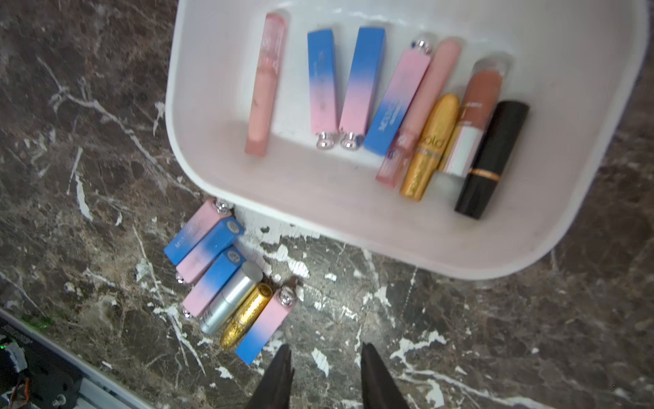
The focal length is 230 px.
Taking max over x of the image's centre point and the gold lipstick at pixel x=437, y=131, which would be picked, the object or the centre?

The object

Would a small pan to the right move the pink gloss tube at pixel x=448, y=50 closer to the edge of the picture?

No

